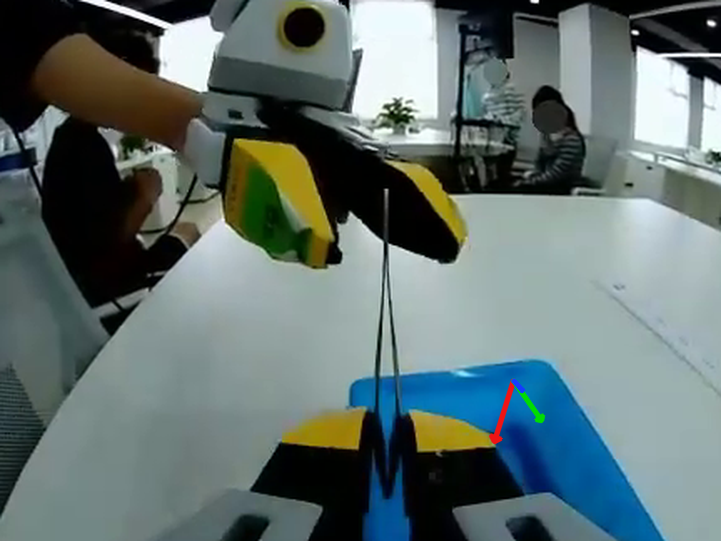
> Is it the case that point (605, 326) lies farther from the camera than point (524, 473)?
Yep.
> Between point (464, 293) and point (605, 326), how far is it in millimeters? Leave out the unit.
160
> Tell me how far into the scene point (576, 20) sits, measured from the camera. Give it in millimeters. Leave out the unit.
2811
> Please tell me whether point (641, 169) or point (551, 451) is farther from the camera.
point (641, 169)
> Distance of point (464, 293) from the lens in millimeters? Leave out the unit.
379
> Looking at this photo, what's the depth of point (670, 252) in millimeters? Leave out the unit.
442
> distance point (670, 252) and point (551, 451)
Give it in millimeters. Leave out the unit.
530
